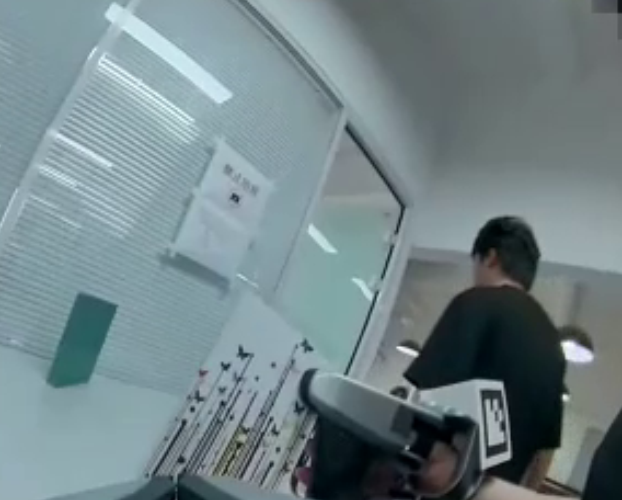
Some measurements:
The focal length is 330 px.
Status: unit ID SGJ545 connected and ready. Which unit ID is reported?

The reported unit ID is SGJ545.

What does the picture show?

A tilted indoor view shows a person in a black top facing away near a glass partition, with part of a gripper device in the foreground.

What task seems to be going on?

No clear task can be made out; the gripper is just being held up in a room.

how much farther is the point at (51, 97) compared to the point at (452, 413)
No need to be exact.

about 56 centimetres

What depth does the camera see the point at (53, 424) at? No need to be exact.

about 44 centimetres

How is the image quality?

Soft, slightly blurry and tilted

